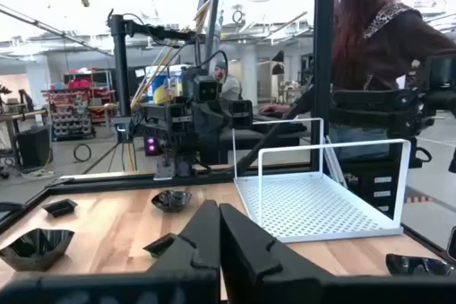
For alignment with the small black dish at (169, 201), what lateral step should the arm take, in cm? left 5.9 cm
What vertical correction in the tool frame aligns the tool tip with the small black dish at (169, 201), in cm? down 19.8 cm
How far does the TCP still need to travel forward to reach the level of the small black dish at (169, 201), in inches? 15.6 in
